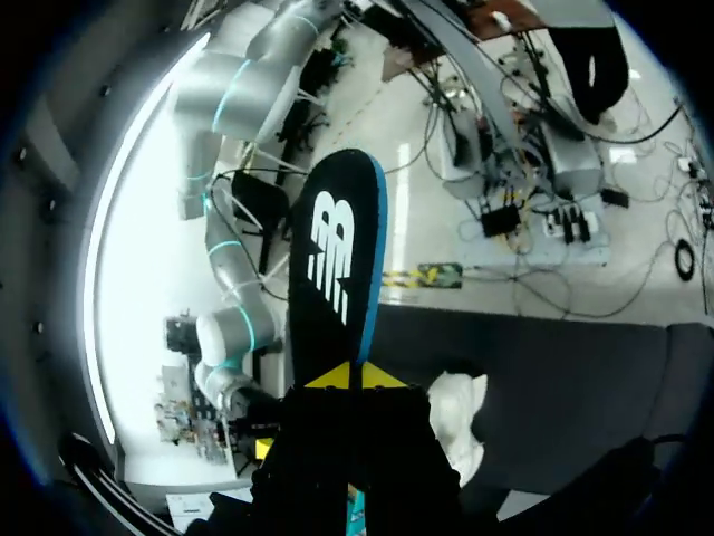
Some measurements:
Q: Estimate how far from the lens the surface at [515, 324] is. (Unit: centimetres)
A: The camera is 35.1 centimetres from the surface at [515, 324].
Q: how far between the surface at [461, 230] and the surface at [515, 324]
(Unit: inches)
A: Somewhere around 35.1 inches.
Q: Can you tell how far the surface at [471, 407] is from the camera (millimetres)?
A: Looks like 330 millimetres.
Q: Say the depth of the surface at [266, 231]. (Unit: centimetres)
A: About 234.5 centimetres.
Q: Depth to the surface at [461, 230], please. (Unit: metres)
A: That's 1.143 metres.
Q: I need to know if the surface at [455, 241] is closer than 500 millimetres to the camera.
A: no
